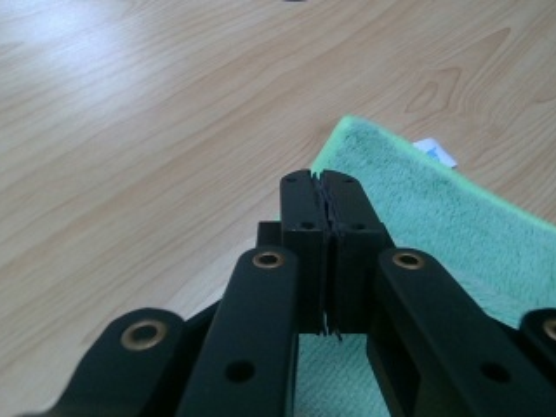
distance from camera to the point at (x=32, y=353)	13.9 centimetres
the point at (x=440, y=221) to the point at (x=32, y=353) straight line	17.9 centimetres
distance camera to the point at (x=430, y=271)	7.4 centimetres
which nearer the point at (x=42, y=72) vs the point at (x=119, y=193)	The point at (x=119, y=193)
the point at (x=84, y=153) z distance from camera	18.4 centimetres
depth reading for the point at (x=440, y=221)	18.0 centimetres
